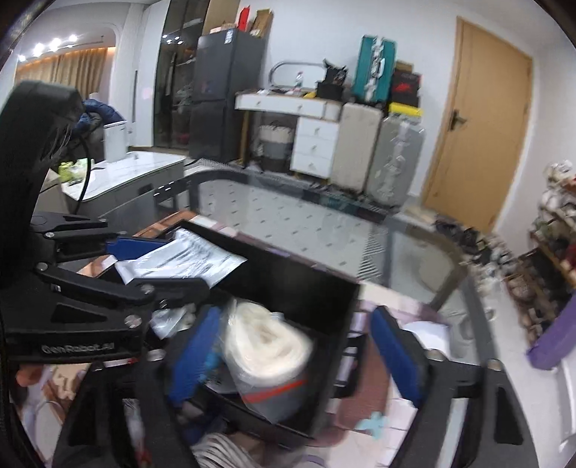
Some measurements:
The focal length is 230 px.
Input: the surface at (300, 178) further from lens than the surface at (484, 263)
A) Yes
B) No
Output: A
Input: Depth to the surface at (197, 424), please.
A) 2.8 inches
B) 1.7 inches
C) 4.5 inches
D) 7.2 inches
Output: C
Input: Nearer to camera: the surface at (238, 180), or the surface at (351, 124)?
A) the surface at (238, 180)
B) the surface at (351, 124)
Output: A
